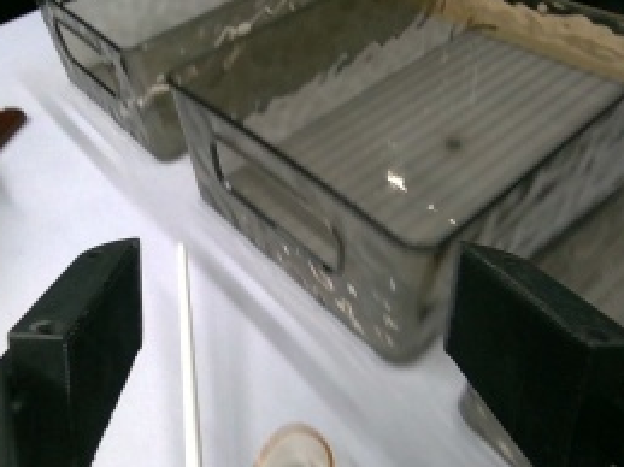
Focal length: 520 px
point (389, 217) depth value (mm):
274
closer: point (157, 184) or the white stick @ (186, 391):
white stick @ (186, 391)
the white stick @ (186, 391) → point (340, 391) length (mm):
63
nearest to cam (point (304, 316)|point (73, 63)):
point (304, 316)
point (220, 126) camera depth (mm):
217
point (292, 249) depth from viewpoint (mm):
231
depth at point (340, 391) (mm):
213
